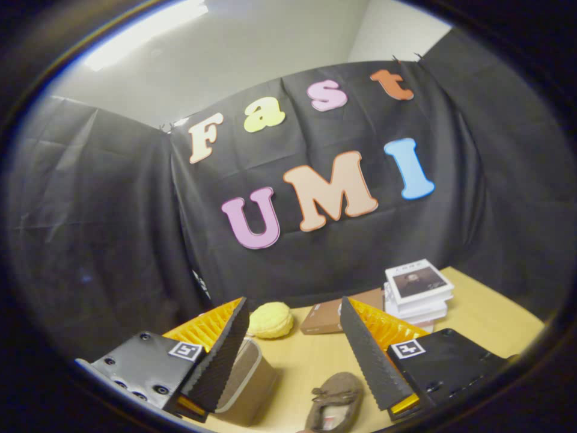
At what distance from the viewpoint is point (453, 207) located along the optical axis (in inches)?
26.02

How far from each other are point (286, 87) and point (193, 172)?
831 millimetres

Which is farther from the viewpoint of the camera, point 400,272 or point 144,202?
point 144,202

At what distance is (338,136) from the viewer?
33.45 inches

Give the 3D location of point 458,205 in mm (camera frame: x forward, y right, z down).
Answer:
(655, 778, -70)

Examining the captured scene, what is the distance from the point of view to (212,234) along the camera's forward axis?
111.3cm

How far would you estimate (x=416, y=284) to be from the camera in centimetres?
46.0

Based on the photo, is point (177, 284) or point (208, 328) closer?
point (208, 328)

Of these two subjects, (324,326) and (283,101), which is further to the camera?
(283,101)

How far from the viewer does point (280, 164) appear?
953 millimetres

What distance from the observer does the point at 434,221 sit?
0.714 m

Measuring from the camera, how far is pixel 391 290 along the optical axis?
0.539 m

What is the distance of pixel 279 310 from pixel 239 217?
622 mm

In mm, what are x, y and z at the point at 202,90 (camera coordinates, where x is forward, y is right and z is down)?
(1124, -692, -1135)

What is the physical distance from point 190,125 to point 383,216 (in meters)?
1.410

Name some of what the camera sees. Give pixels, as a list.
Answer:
- wooden table (481, 319)

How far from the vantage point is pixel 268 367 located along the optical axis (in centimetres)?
33.1

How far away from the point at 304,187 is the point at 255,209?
0.290 meters
